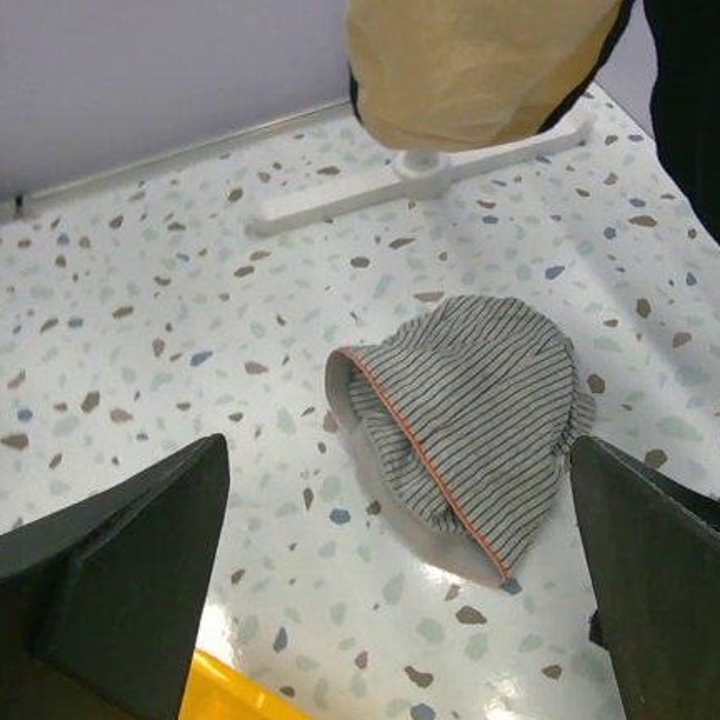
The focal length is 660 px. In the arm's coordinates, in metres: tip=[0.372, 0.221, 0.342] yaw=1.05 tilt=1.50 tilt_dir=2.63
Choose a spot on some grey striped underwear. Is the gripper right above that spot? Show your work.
Grey striped underwear: at (464, 412)
Going straight down, the gripper lands at: (438, 699)
Error right in the image: about 0.024 m
Error up in the image: about 0.175 m
Image right, in the arm's axes = (cos(yaw), sin(yaw)) = (cos(1.05), sin(1.05)) = (0.498, 0.867)
Image up, in the arm's axes = (-sin(yaw), cos(yaw)) = (-0.867, 0.498)
Move = error right * image right + error up * image up = 0.024 * (0.498, 0.867) + 0.175 * (-0.867, 0.498) = (-0.140, 0.108) m
New position = tip + move = (0.372, 0.221) + (-0.140, 0.108) = (0.232, 0.329) m
Distance to move = sqrt((-0.140)^2 + 0.108^2) = 0.177 m
Lined up (within 0.02 m)? 0.177 >= 0.02, so no
